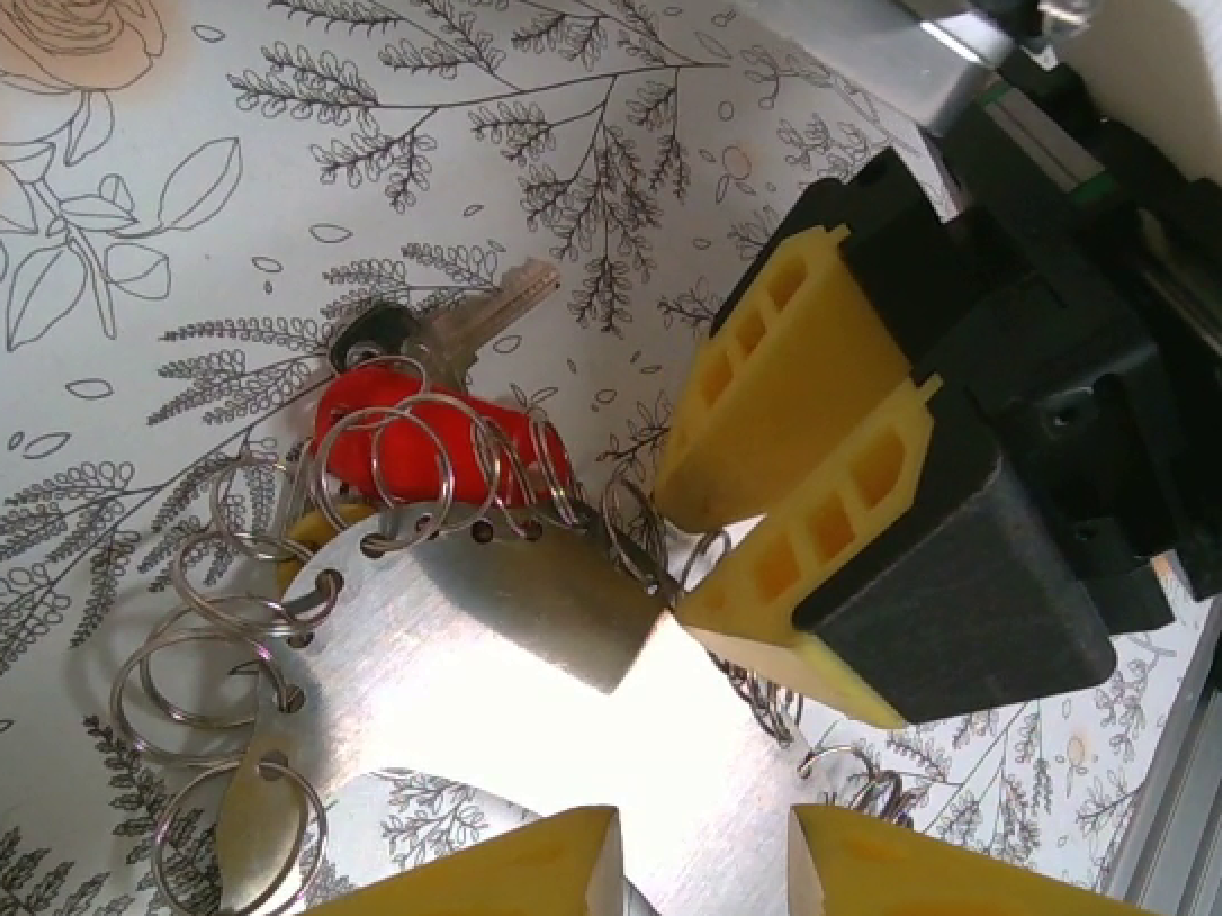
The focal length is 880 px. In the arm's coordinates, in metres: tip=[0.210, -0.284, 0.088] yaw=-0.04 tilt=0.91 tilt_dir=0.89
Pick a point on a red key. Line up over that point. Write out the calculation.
Red key: pixel (408, 453)
Where the gripper would land: (443, 802)
Error right in the picture ≈ -0.014 m
Error up in the picture ≈ 0.057 m
Picture right, in the arm's axes = (cos(yaw), sin(yaw)) = (cos(-0.04), sin(-0.04)) = (0.999, -0.040)
Picture up, in the arm's axes = (-sin(yaw), cos(yaw)) = (0.040, 0.999)
Move = error right × picture right + error up × picture up = -0.014 × (0.999, -0.040) + 0.057 × (0.040, 0.999) = (-0.012, 0.058) m
Goal = tip + move = (0.210, -0.284) + (-0.012, 0.058) = (0.198, -0.226) m
Length of the move = √((-0.012)² + 0.058²) = 0.059 m
Lined up before the move (within 0.02 m)? 0.059 ≥ 0.02, so no
